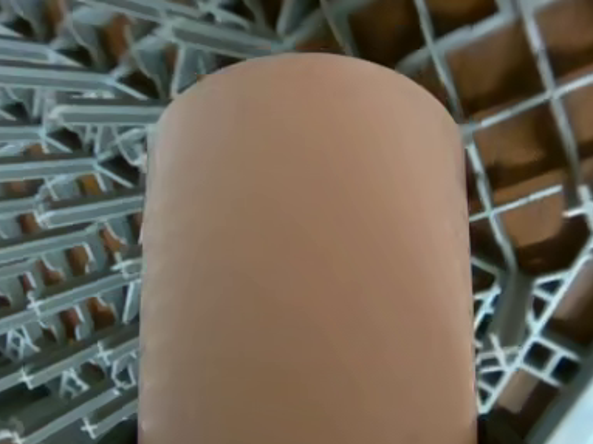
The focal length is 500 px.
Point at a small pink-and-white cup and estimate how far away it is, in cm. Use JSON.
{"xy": [305, 279], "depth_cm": 7.5}
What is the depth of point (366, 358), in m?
0.075
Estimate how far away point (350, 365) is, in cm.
7.4
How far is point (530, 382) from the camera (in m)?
0.246
